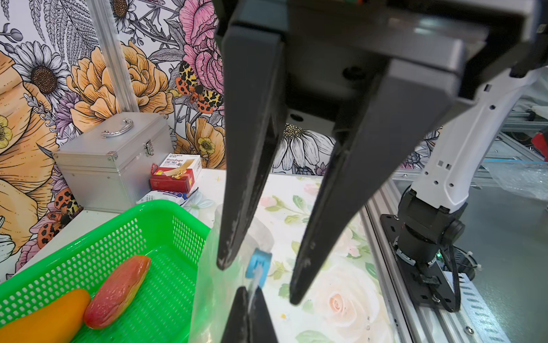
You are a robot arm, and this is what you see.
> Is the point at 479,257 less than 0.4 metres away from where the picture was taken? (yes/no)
No.
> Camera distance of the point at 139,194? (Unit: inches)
22.8 inches.
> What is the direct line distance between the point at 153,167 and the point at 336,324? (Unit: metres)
0.563 metres.
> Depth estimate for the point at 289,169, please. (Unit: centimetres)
78.3 centimetres.
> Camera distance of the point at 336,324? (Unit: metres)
0.394 metres.
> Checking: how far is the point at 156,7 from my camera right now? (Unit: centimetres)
57.7 centimetres.
